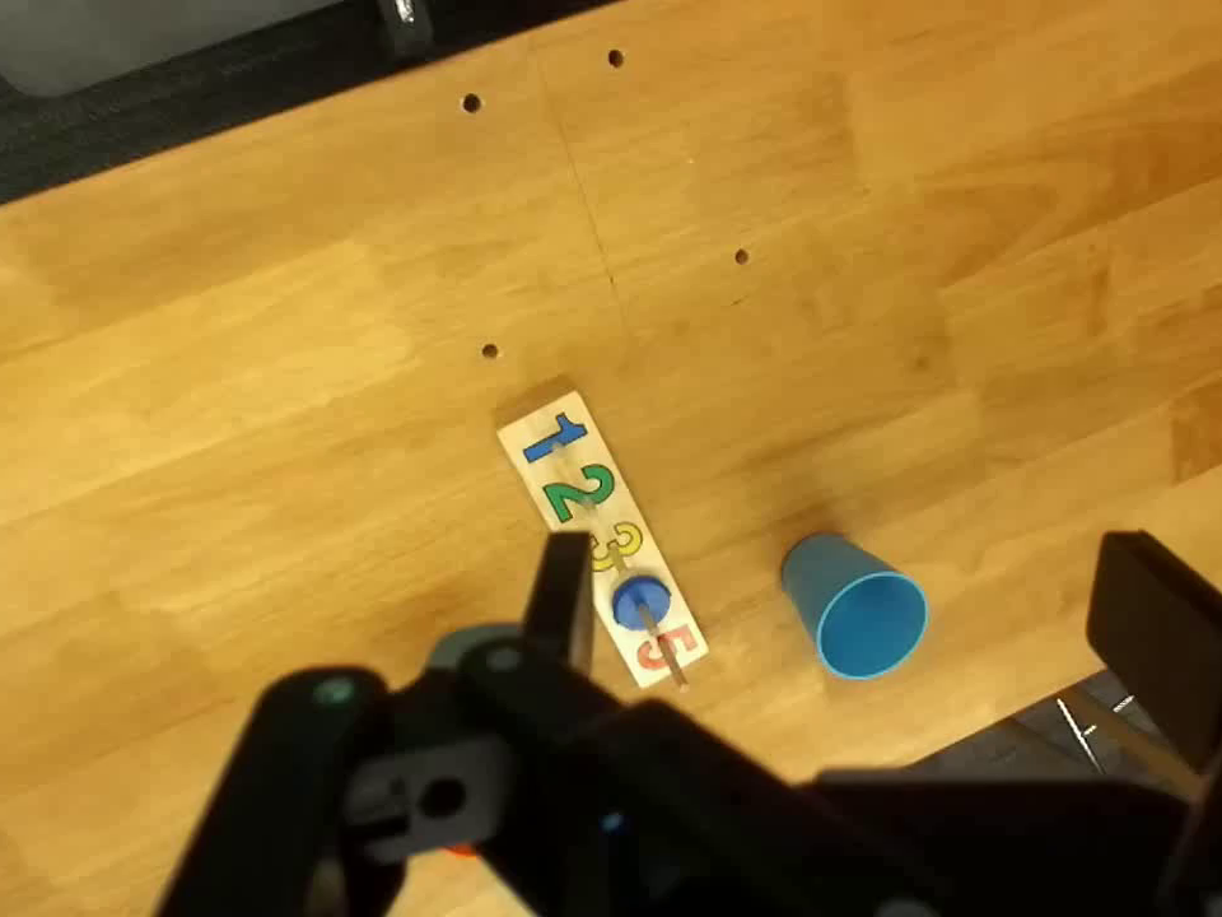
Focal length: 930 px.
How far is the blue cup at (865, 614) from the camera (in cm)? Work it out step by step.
Actual size ≈ 9.6 cm
Endpoints: (824, 534), (893, 667)
Size in the image = √((893 − 824)² + (667 − 534)²) = 150 px
Distance from the camera = focal length × actual size ÷ size in the image = 930 × 9.6 ÷ 150 = 59.5 cm
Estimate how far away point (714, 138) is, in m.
0.525
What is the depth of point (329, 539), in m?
0.542
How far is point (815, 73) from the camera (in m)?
0.528
